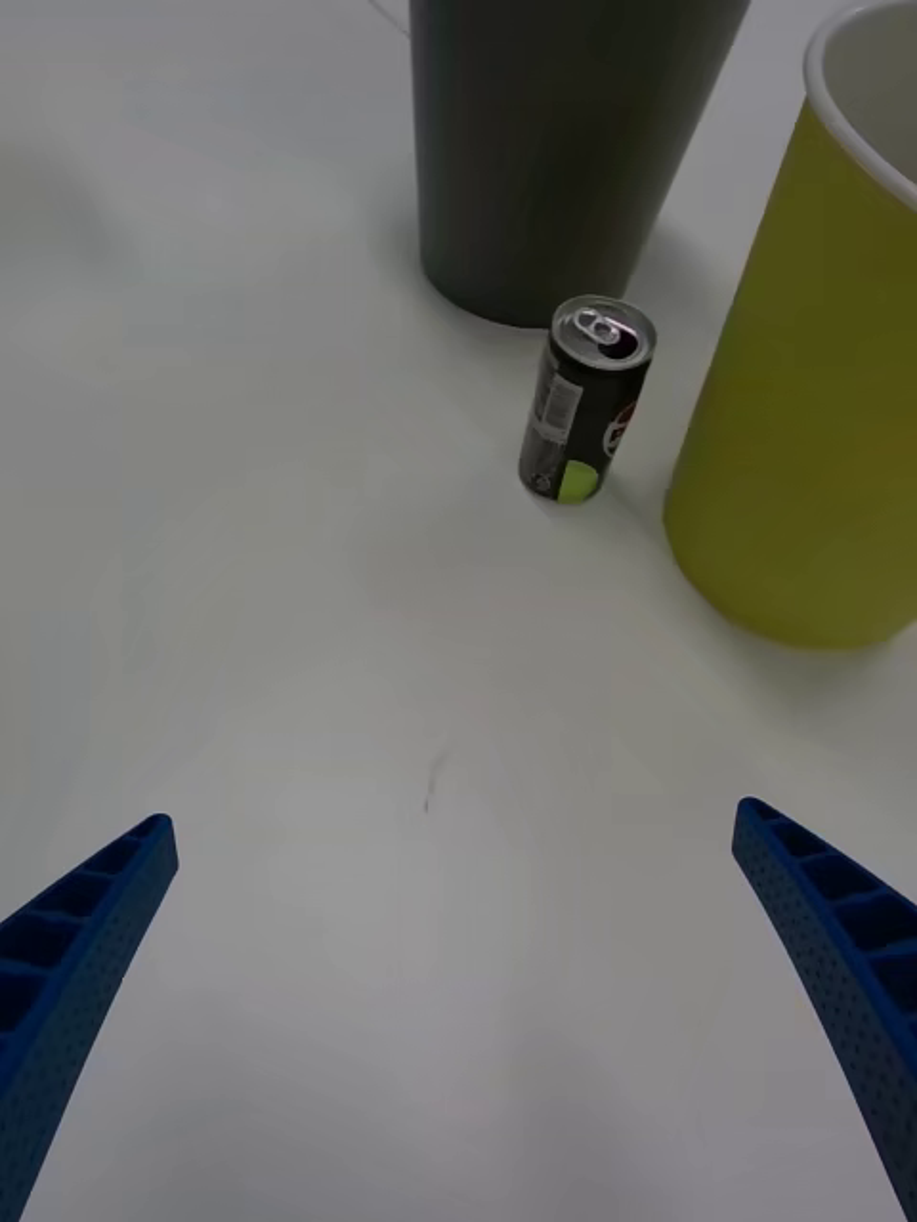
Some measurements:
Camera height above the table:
32.3 centimeters
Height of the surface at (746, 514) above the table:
7.4 centimeters
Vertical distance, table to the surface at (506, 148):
11.9 centimeters
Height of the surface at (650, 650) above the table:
0.0 centimeters
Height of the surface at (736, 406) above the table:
11.3 centimeters
